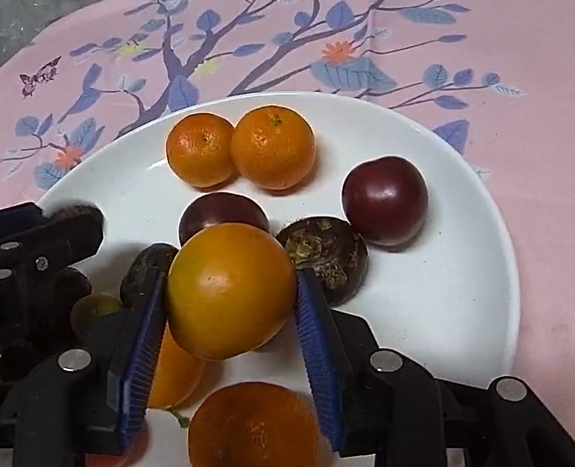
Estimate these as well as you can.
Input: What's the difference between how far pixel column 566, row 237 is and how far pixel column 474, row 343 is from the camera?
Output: 36 mm
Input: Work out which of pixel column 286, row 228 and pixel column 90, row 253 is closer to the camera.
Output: pixel column 90, row 253
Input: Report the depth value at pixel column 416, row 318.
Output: 172 mm
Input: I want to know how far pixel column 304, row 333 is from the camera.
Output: 110 mm
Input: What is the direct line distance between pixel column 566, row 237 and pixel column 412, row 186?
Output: 88 mm
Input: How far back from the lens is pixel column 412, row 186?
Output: 175 mm
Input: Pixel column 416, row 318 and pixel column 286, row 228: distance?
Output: 69 mm
